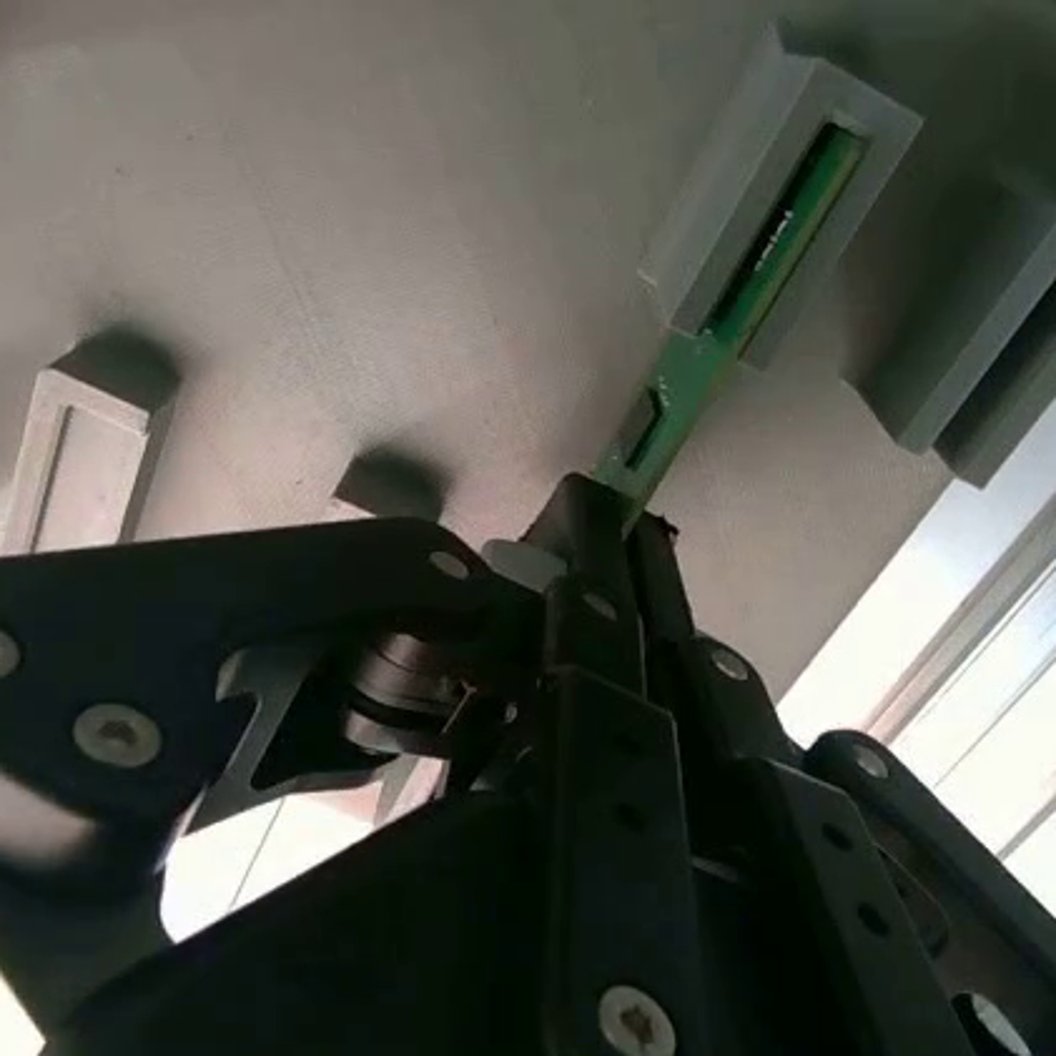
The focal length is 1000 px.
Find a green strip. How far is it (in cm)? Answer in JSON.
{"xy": [696, 362], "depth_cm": 14.3}
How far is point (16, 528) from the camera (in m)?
0.165
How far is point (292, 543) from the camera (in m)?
0.107
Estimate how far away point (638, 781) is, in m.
0.090
